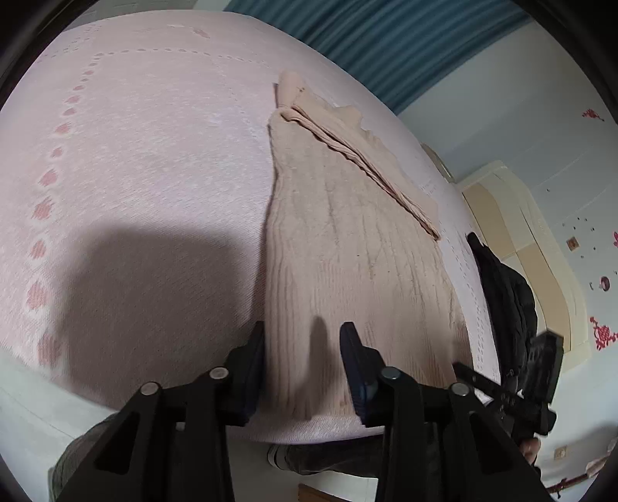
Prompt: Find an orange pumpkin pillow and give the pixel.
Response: I don't see any orange pumpkin pillow in this image.

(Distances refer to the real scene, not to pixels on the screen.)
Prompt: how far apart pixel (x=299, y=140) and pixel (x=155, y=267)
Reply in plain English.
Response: Measured in 3D, the distance from pixel (x=299, y=140) to pixel (x=155, y=267) is 8.2 in.

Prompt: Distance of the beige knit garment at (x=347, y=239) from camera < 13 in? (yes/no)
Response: yes

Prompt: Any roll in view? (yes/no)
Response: no

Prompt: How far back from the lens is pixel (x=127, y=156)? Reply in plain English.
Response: The picture puts pixel (x=127, y=156) at a depth of 4.4 in.

